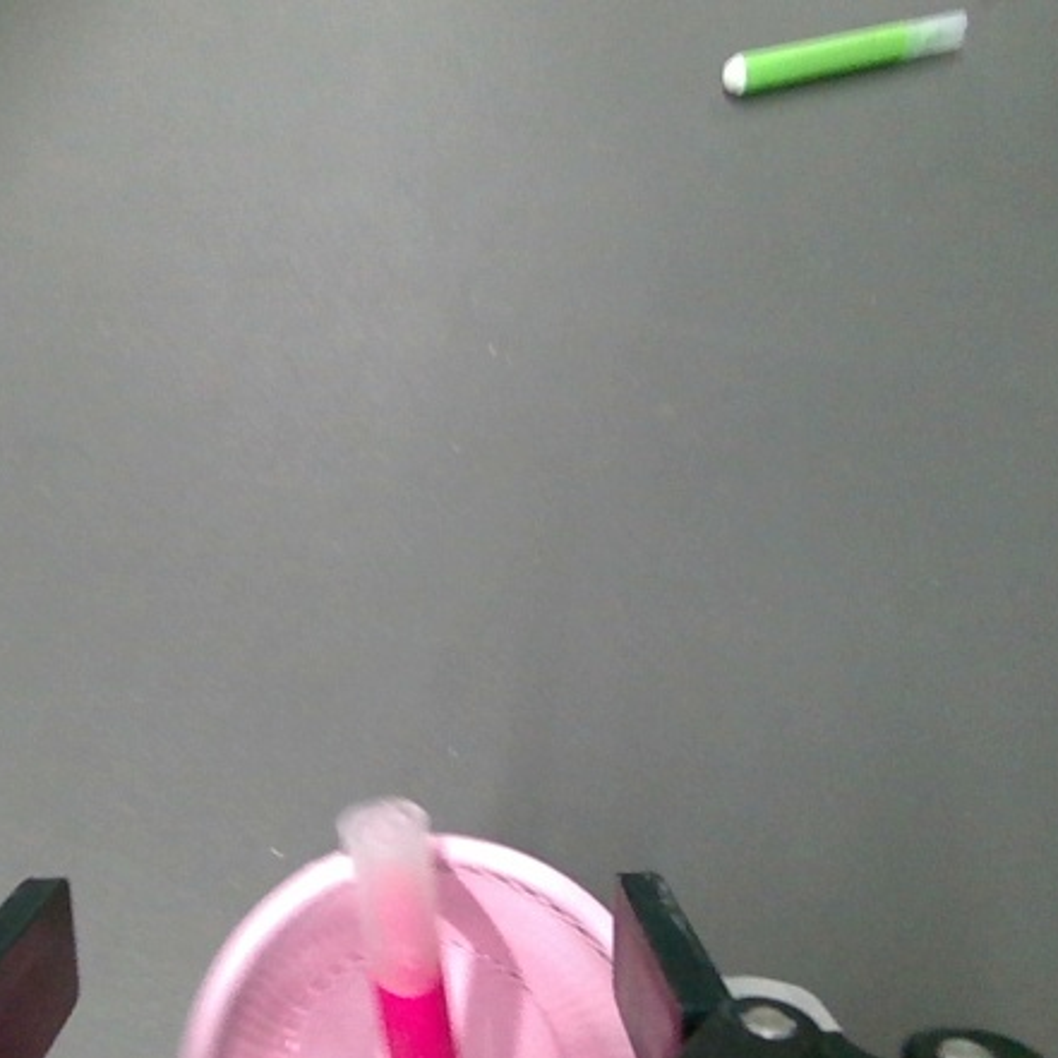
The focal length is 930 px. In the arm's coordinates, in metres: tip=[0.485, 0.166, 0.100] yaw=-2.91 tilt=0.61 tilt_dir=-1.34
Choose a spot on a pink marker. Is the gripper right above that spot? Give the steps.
Pink marker: at (385, 833)
Spot straight below the gripper: (358, 963)
Gap right in the image ≈ 0.007 m
Gap up in the image ≈ 0.019 m
Image right, in the arm's axes = (cos(yaw), sin(yaw)) = (cos(-2.91), sin(-2.91)) = (-0.973, -0.230)
Image up, in the arm's axes = (-sin(yaw), cos(yaw)) = (0.230, -0.973)
Move = gap right × image right + gap up × image up = 0.007 × (-0.973, -0.230) + 0.019 × (0.230, -0.973) = (-0.002, -0.020) m
Target = tip + move = (0.485, 0.166) + (-0.002, -0.020) = (0.483, 0.146) m
Length of the move = √((-0.002)² + (-0.020)²) = 0.02010 m
Lined up (within 0.02 m)? 0.02010 ≥ 0.02, so no
